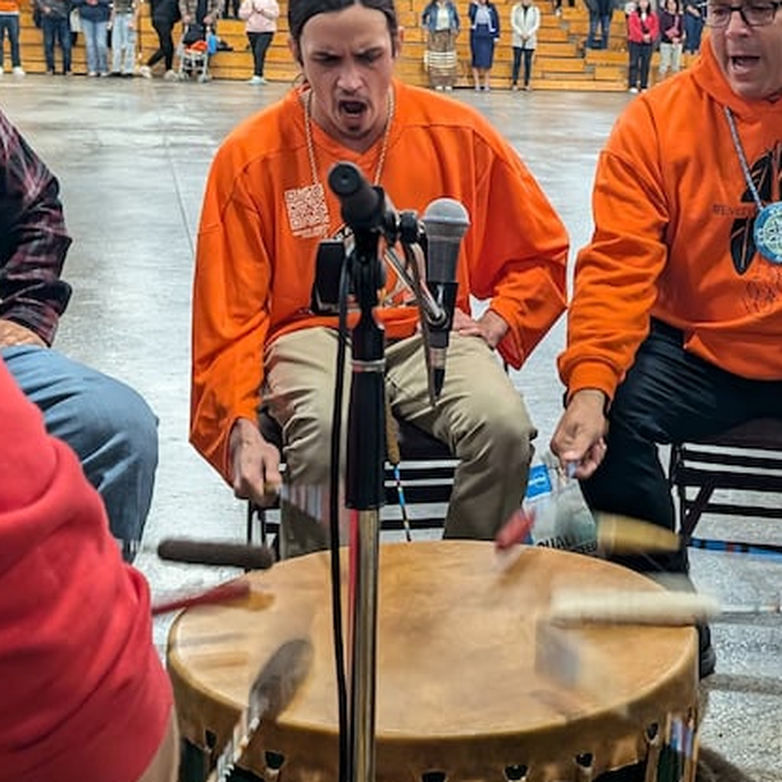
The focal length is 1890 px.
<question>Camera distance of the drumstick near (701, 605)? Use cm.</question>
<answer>195.2 cm</answer>
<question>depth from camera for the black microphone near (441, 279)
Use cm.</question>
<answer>175.5 cm</answer>
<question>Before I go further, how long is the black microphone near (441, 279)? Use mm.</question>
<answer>183 mm</answer>
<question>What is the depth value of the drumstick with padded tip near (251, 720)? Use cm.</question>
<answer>172.6 cm</answer>
